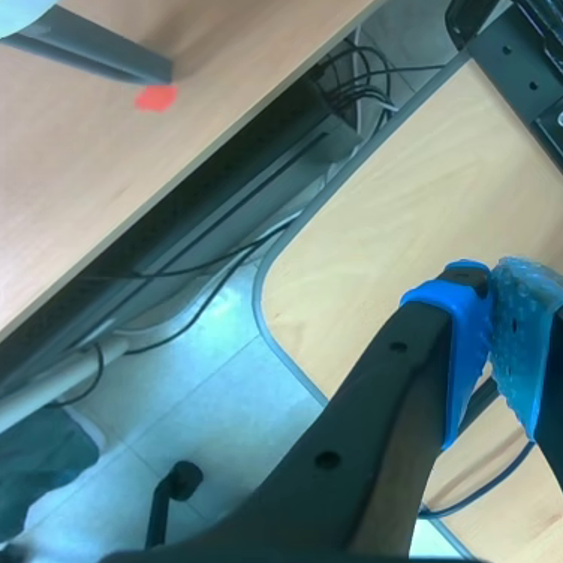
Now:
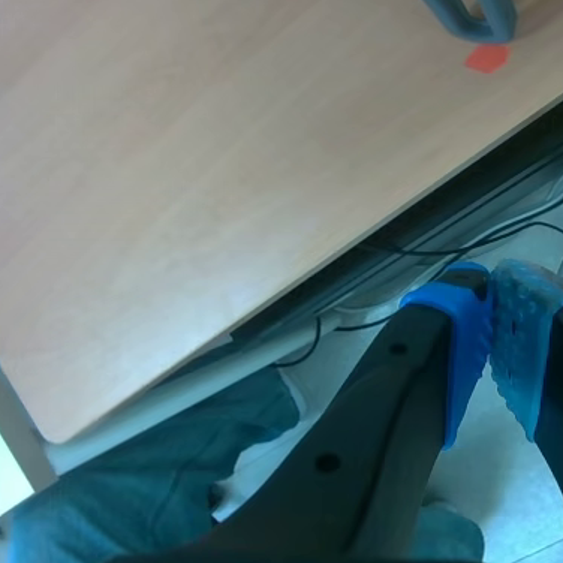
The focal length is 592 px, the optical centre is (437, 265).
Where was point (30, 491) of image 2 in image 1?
out of view
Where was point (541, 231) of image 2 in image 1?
hidden
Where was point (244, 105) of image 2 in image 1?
out of view
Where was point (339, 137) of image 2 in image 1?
[23, 182]
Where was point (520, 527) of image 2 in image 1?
hidden
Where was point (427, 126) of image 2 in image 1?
[112, 164]
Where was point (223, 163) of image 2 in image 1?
out of view
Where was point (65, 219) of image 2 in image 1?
out of view
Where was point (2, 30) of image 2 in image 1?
out of view
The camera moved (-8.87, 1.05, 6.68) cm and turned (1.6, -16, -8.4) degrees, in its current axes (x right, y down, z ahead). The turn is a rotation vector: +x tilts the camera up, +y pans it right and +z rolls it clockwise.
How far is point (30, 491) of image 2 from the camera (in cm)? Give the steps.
Same point in image 1: out of view, so can't triangulate
Depth ≈ 51.2 cm
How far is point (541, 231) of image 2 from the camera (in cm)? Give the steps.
Same point in image 1: hidden, so can't triangulate
Depth ≈ 108.4 cm
